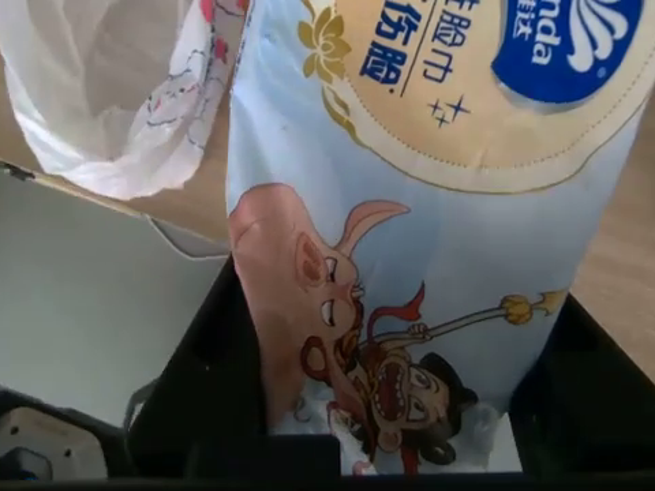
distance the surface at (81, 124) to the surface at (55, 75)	5 centimetres.
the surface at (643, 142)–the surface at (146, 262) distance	120 centimetres.
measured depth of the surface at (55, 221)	136 centimetres.
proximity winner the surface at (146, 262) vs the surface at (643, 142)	The surface at (643, 142).
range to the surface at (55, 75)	45 centimetres.
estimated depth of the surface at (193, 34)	45 centimetres.
